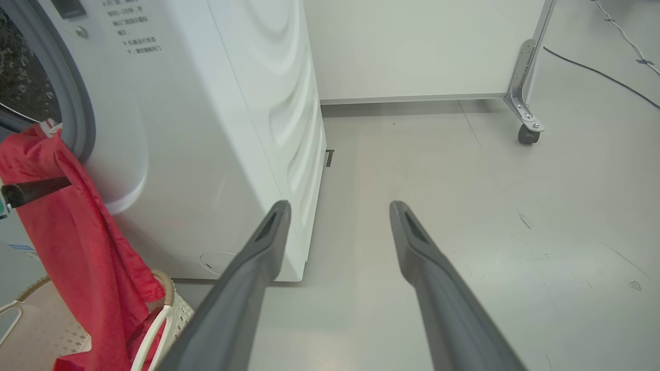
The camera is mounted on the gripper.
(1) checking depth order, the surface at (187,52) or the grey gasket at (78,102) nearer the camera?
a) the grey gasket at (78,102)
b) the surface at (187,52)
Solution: b
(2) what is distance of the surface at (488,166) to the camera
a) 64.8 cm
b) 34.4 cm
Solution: a
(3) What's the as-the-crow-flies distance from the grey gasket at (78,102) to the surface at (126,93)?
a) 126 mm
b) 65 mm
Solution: b
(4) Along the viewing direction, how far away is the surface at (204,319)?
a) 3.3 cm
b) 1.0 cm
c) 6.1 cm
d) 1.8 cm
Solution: c
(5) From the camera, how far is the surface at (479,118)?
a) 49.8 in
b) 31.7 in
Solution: b
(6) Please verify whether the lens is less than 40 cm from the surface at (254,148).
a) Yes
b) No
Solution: a
